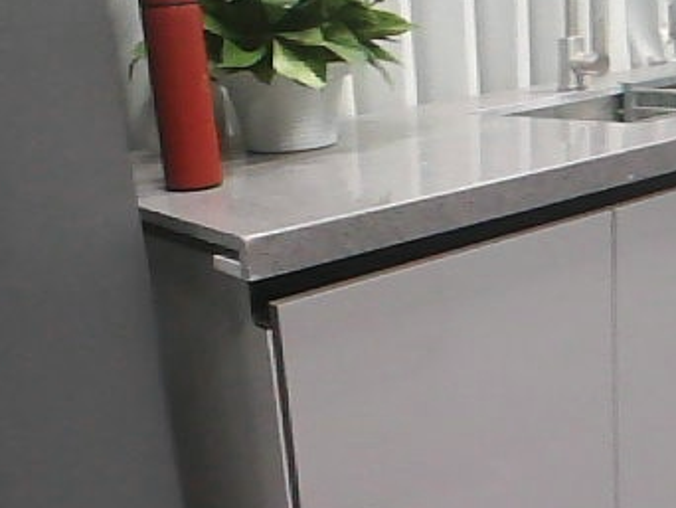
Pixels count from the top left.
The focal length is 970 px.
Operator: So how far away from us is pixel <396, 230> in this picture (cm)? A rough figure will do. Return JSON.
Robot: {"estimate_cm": 94}
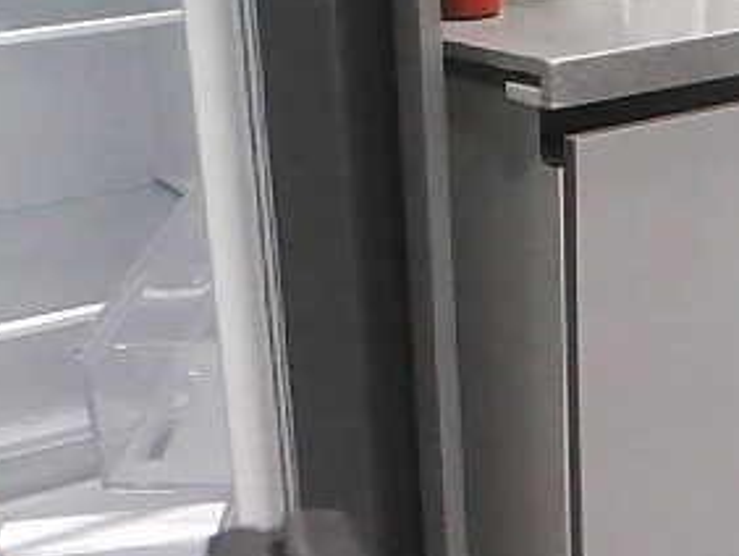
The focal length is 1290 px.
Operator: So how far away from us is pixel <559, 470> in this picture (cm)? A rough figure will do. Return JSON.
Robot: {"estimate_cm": 128}
